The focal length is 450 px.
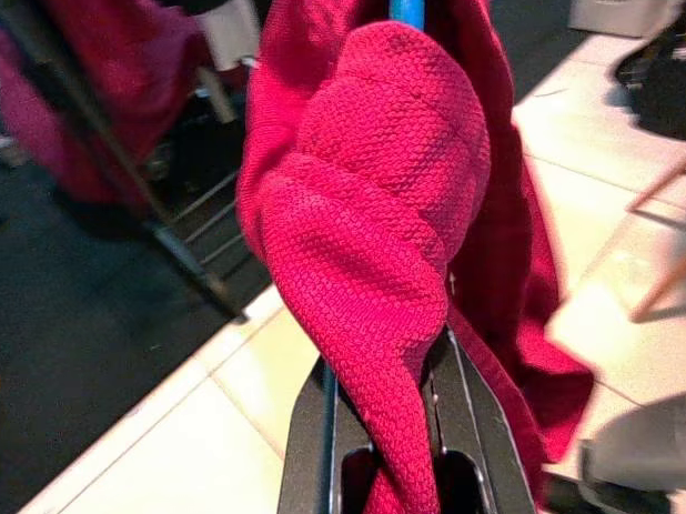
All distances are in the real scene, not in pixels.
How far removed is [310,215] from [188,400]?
1134 mm

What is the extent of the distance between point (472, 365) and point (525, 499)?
0.066 ft

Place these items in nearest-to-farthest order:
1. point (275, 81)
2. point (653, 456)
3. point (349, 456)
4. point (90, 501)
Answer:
point (349, 456) < point (275, 81) < point (653, 456) < point (90, 501)

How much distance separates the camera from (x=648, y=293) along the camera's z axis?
1.016 metres

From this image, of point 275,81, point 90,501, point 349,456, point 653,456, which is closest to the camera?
point 349,456

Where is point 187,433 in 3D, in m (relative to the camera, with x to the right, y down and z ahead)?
(-0.357, 0.404, 1.036)

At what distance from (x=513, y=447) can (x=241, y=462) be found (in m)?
1.027

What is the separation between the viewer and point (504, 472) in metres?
0.062

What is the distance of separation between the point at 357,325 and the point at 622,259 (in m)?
1.225

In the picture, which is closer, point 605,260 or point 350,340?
point 350,340

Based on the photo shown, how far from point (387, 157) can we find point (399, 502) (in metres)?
0.054

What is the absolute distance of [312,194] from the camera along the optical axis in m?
0.078

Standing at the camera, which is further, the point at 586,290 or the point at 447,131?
the point at 586,290

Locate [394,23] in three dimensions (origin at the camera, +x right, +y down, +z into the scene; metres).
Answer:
(0.009, -0.043, 0.081)

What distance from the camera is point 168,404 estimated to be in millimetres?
1090

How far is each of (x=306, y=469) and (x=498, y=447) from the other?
2.7 centimetres

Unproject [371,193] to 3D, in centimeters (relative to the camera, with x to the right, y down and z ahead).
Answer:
(0.5, -1.1, 7.6)

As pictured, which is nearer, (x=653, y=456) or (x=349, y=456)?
(x=349, y=456)

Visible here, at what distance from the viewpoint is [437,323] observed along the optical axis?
2.82 inches

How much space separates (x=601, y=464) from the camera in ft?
1.698

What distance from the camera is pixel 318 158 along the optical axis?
82 millimetres

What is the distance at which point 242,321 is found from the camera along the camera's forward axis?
3.932ft

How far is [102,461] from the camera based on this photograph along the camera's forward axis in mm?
1035
